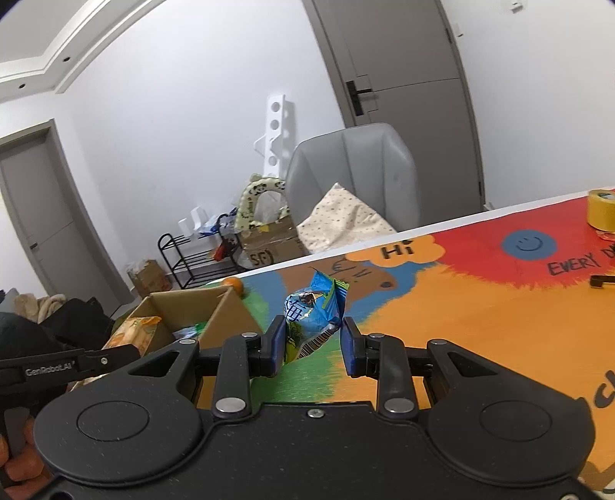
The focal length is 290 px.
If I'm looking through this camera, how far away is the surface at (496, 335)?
around 24.8 centimetres
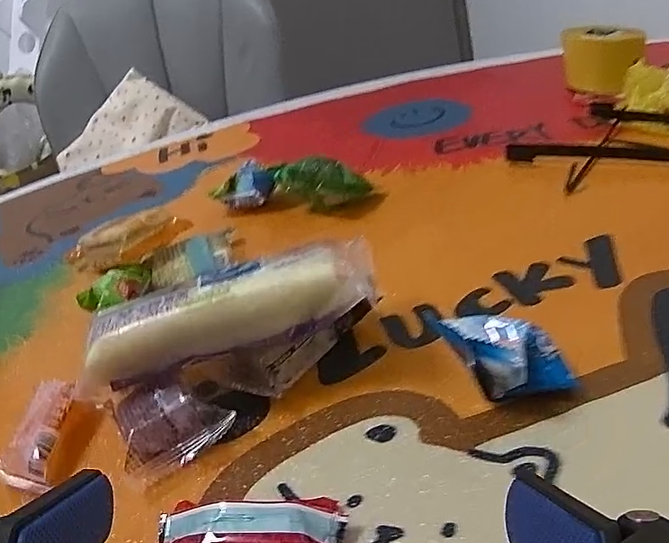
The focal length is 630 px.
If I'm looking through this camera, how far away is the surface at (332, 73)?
around 201.9 centimetres
